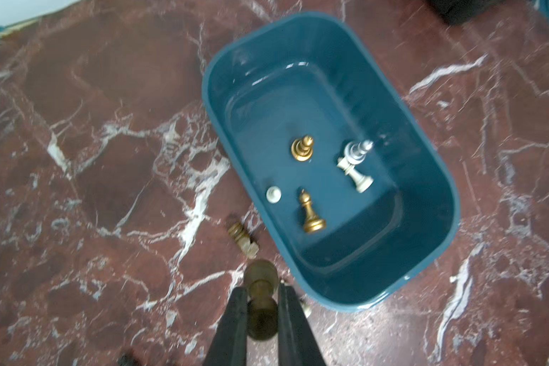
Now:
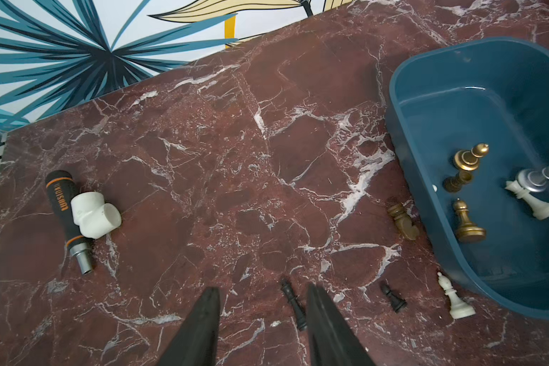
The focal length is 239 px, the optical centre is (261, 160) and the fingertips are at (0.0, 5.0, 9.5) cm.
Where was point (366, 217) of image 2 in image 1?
[208, 244]
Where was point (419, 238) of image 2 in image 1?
[261, 252]
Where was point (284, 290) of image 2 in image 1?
out of view
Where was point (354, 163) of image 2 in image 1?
[188, 184]
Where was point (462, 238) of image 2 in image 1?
[308, 234]
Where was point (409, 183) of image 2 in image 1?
[247, 192]
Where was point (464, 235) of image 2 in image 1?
[309, 231]
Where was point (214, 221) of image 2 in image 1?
[13, 317]
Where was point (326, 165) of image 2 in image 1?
[156, 194]
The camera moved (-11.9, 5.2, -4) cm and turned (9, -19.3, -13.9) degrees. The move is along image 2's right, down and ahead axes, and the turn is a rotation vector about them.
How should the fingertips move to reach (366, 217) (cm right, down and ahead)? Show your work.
Same point in image 1: (208, 244)
Lens distortion: small
With the camera's turn undone = (208, 244) rotated by (-9, 19.3, 13.9) degrees = (264, 279)
Shift in x = 264 - 366 = -102 px
Pixels from centre = 264 - 261 = 3 px
Depth = (focal length × move right - pixels from centre × move ahead) / shift = (239 × (-11.9) - 3 × (-4)) / (-102) = (-2844.1 - (-12)) / (-102) = -2832.1 / (-102) = 27.8 cm
Right of the camera ≈ 12.2 cm
Down from the camera ≈ 6.2 cm
Offset = (right, down, depth) - fingertips = (12.2, 6.2, 27.8) - (0.0, 5.0, 9.5) = (12.2, 1.2, 18.3) cm
Between the fingers? no
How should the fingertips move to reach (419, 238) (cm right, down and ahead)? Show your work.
Same point in image 1: (261, 252)
Lens distortion: small
With the camera's turn undone = (261, 252) rotated by (-9, 19.3, 13.9) degrees = (317, 311)
Shift in x = 317 - 419 = -102 px
Pixels from centre = 317 - 261 = 56 px
Depth = (focal length × move right - pixels from centre × move ahead) / shift = (239 × (-11.9) - 56 × (-4)) / (-102) = (-2844.1 - (-224)) / (-102) = -2620.1 / (-102) = 25.7 cm
Right of the camera ≈ 17.0 cm
Down from the camera ≈ 8.0 cm
Offset = (right, down, depth) - fingertips = (17.0, 8.0, 25.7) - (0.0, 5.0, 9.5) = (17.0, 3.0, 16.2) cm
Between the fingers? no
